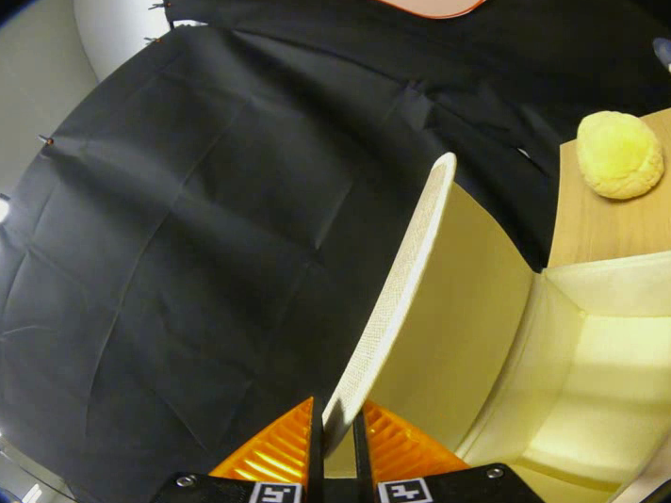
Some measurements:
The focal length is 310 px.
Operator: How far does the black cloth wall near x=171, y=251 lie from the point of view of this shot?
(a) 64.3cm
(b) 35.7cm
(c) 115.9cm
(d) 208.8cm
Robot: (a) 64.3cm
Operator: How far off is point x=181, y=436 from the black cloth wall near x=171, y=251?
(a) 53.0cm
(b) 110.8cm
Robot: (a) 53.0cm
Operator: Camera distance of point x=181, y=436?
(a) 56.5cm
(b) 34.4cm
(c) 21.0cm
Robot: (a) 56.5cm
Operator: Taking depth into account, what's the distance between point x=141, y=170 and point x=372, y=186?
(a) 60.5cm
(b) 89.3cm
Robot: (a) 60.5cm
Operator: Say which is more distant from the camera: point x=372, y=186 or point x=158, y=315.
(a) point x=158, y=315
(b) point x=372, y=186
Robot: (b) point x=372, y=186
Operator: Give an estimate of the distance between point x=75, y=226 and point x=557, y=114.
(a) 74.5cm
(b) 22.1cm
(c) 40.6cm
(d) 136.9cm
Robot: (d) 136.9cm
